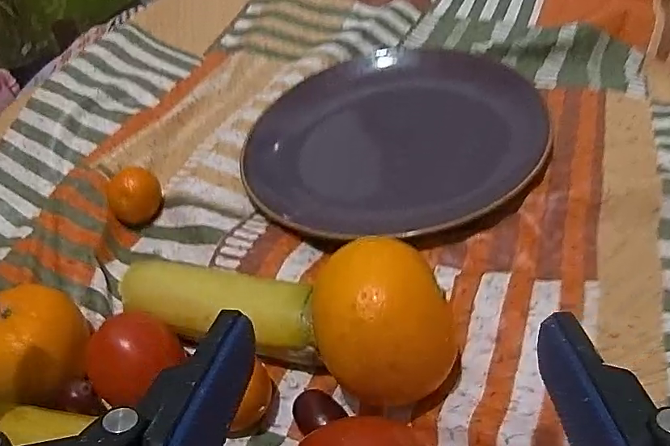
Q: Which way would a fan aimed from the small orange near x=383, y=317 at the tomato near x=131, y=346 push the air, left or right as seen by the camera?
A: left
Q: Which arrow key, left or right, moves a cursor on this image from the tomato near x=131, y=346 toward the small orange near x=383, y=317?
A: right
